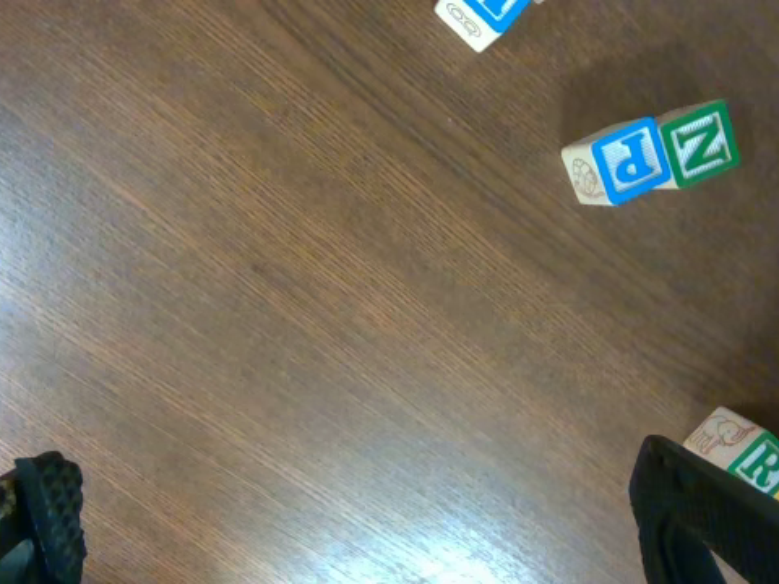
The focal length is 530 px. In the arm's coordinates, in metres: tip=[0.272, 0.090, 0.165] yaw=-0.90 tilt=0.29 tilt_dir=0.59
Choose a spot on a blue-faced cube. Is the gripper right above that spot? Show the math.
Blue-faced cube: at (615, 161)
Spot straight below the gripper: (328, 302)
Error right in the picture ≈ 0.124 m
Error up in the picture ≈ 0.070 m
Picture right, in the arm's axes = (cos(yaw), sin(yaw)) = (cos(-0.90), sin(-0.90)) = (0.622, -0.783)
Picture up, in the arm's axes = (-sin(yaw), cos(yaw)) = (0.783, 0.622)
Move = error right × picture right + error up × picture up = 0.124 × (0.622, -0.783) + 0.070 × (0.783, 0.622) = (0.132, -0.054) m
Target = tip + move = (0.272, 0.090) + (0.132, -0.054) = (0.404, 0.036) m
Length of the move = √(0.132² + (-0.054)²) = 0.143 m
Lined up (within 0.02 m)? 0.143 ≥ 0.02, so no
